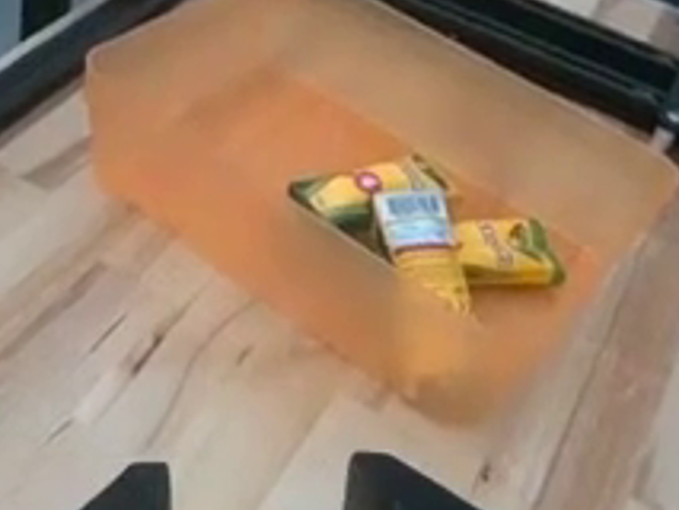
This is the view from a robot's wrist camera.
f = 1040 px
Q1. How much distance separates the camera from the surface at column 173, row 441?
Options: 429 millimetres | 763 millimetres | 242 millimetres | 136 millimetres
A1. 429 millimetres

Q2. How much distance separates the camera from the surface at column 438, row 135?
Options: 2412 millimetres | 968 millimetres | 614 millimetres | 1528 millimetres
A2. 614 millimetres

Q3. How much distance separates the camera from the surface at column 68, row 55?
Options: 163 millimetres | 600 millimetres | 85 millimetres | 312 millimetres
A3. 600 millimetres

Q4. How much distance separates the camera from the surface at column 55, row 262?
Options: 80 millimetres | 146 millimetres | 487 millimetres | 267 millimetres
A4. 487 millimetres

Q5. How much distance separates the camera from the surface at column 320, row 129?
Options: 133 millimetres | 610 millimetres | 1305 millimetres | 285 millimetres
A5. 610 millimetres

Q6. How much distance separates the camera from the surface at column 58, row 7?
Options: 159 millimetres | 257 millimetres | 673 millimetres | 416 millimetres
A6. 673 millimetres

